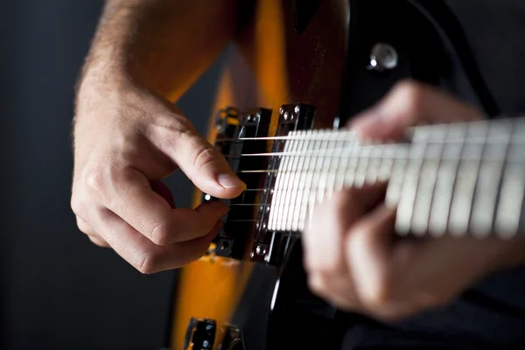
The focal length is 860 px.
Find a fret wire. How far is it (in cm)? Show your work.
Location: (489, 185)
Endpoints: (477, 235), (504, 124)
Span in the image = √((504 − 477)² + (235 − 124)²) = 114 px
Actual span ≈ 5.2 cm
Depth = focal length × actual span ÷ span in the image = 860 × 5.2 ÷ 114 = 39.2 cm
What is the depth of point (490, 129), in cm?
39.5
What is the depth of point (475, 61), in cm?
53.3
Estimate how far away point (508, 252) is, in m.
0.408
